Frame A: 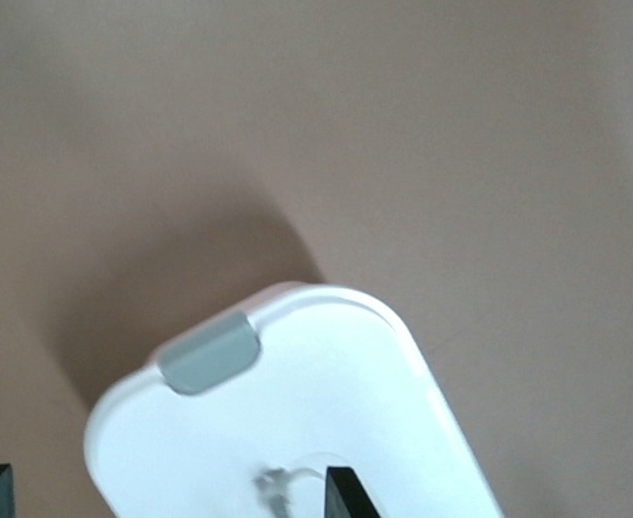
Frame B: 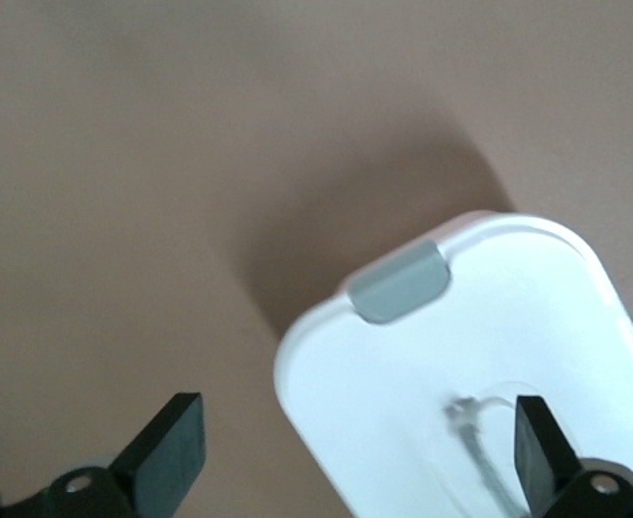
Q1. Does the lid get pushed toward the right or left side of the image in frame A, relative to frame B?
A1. left

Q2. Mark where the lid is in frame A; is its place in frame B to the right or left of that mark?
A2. right

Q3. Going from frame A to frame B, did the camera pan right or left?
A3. left

